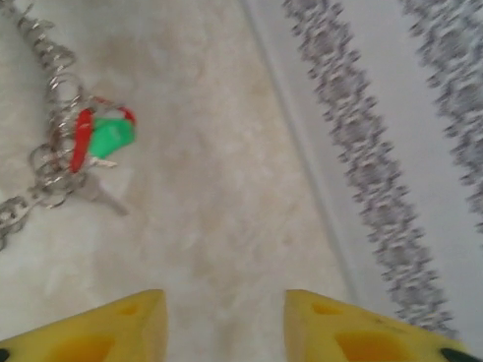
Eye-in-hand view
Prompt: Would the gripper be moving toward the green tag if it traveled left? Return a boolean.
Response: true

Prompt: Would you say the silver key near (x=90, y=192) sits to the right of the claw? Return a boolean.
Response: false

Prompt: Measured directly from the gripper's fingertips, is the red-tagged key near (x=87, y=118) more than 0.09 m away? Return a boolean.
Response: true

